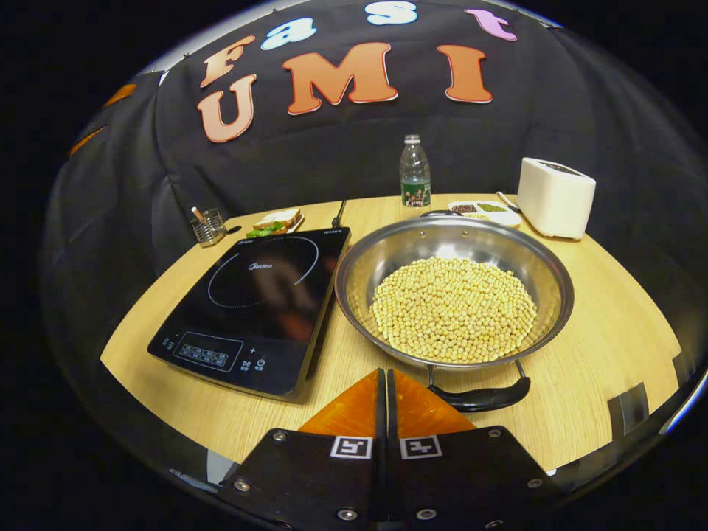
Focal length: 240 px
What's the depth of the spot at (217, 266) in this frame? A rough figure will do.
=> Around 15 inches
In three-dimensional space, how far apart are the spot at (486, 386) and the spot at (379, 251)? A rough figure will do.
=> Around 9 inches
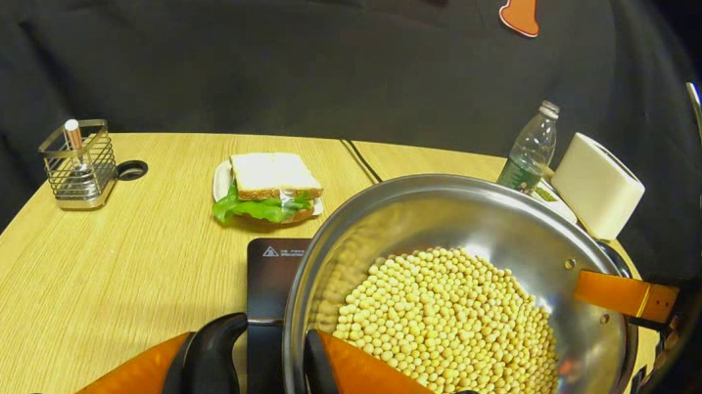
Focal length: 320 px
What's the depth of the spot at (468, 39) in this frame? A rough figure will do.
=> Around 22 inches
In three-dimensional space, how far apart are the spot at (215, 286) and the spot at (468, 39)? A rough figure will do.
=> Around 27 inches
